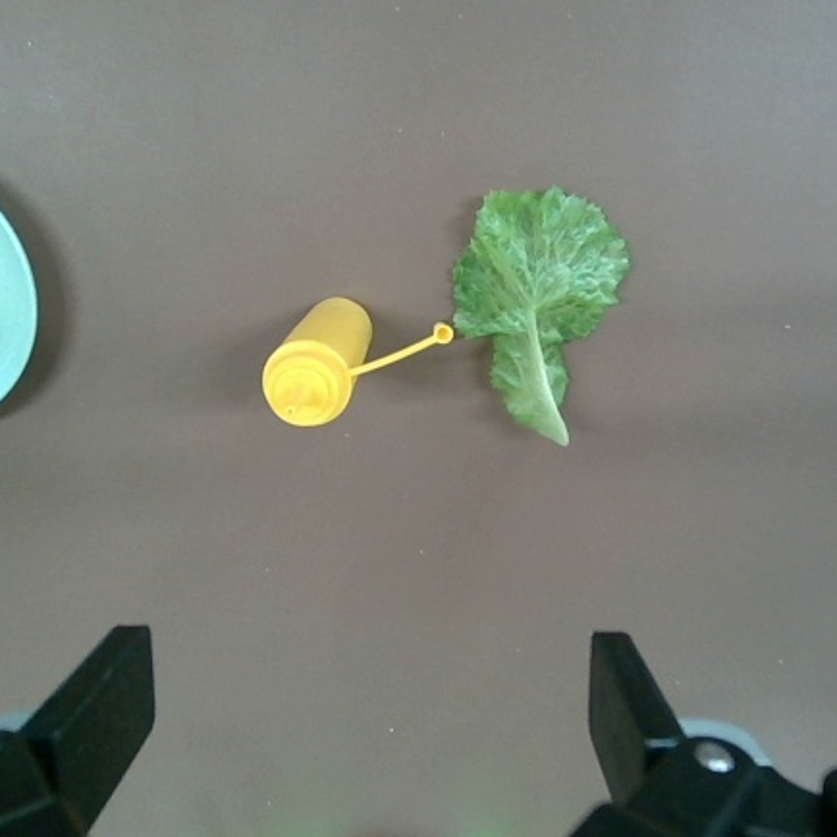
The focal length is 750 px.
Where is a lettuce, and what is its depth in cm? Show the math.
Location: (540, 269)
Endpoints: (498, 389), (568, 195)
Size in the image = √((568 − 498)² + (389 − 195)²) = 206 px
Physical size ≈ 13.8 cm
Distance = focal length × physical size / size in the image = 750 × 13.8 / 206 = 50.2 cm
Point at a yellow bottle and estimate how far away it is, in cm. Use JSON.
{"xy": [313, 373], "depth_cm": 38.0}
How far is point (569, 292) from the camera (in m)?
0.500
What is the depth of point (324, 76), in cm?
48.3
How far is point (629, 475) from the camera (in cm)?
55.7
